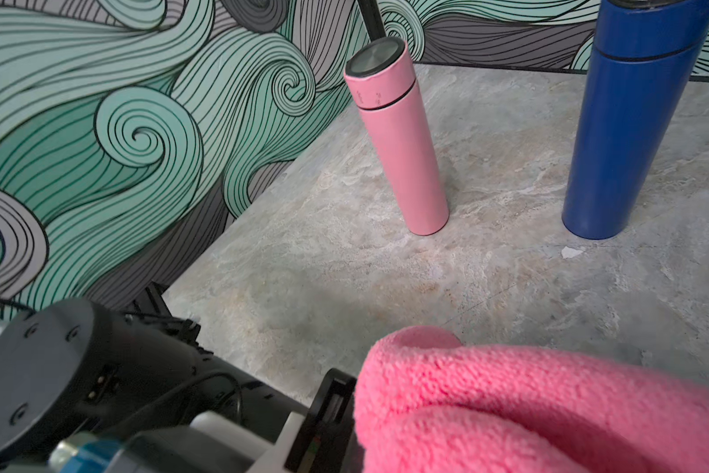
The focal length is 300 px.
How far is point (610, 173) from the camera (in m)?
0.272
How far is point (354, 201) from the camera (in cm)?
52.8
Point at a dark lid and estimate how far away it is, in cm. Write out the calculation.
Pixel: (379, 54)
Edges: (346, 74), (402, 40)
Size in pixels = √((402 − 346)² + (74 − 40)²) = 66 px
Physical size ≈ 5.7 cm
Distance from the camera = focal length × physical size / size in pixels = 300 × 5.7 / 66 = 25.9 cm
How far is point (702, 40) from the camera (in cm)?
19.3
